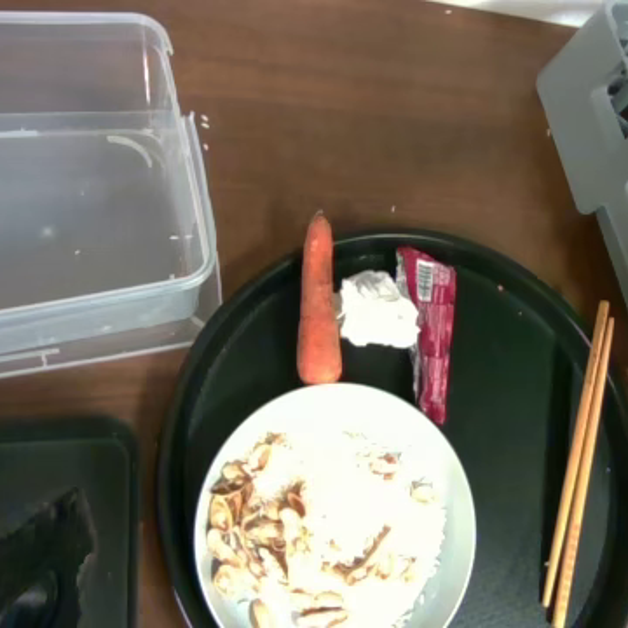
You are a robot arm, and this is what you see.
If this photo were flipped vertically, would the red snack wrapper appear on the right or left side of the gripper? Right
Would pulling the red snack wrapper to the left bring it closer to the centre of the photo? Yes
